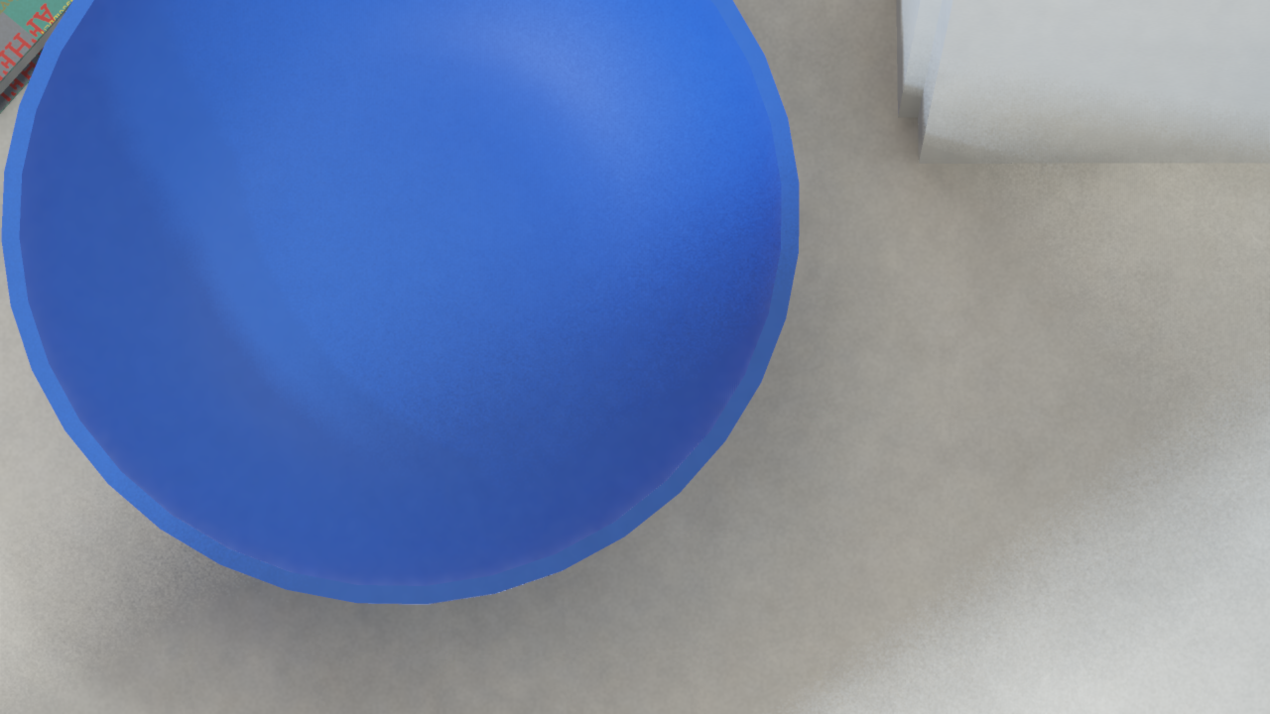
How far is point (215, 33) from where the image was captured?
0.955m

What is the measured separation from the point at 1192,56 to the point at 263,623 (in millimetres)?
187

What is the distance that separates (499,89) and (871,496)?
0.315 ft

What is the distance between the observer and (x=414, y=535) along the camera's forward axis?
3.073ft

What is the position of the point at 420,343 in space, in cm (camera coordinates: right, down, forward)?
(-3.7, -0.2, 95.4)

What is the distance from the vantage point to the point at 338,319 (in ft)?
3.133

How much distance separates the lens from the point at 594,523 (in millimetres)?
924

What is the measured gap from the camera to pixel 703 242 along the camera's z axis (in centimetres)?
94.7

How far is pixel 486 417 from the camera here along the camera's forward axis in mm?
951

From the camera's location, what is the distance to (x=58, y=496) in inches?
37.47

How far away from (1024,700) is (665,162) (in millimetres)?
111

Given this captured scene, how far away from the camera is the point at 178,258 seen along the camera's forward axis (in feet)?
3.132

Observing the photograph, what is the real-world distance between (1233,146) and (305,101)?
0.528 ft

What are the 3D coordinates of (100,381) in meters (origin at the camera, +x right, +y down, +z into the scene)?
(-0.090, 0.004, 0.934)

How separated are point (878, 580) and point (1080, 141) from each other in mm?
83

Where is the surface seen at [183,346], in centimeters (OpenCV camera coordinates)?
(-7.8, -0.2, 95.0)

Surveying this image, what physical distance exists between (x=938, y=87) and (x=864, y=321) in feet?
0.187

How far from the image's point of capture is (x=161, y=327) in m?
0.949
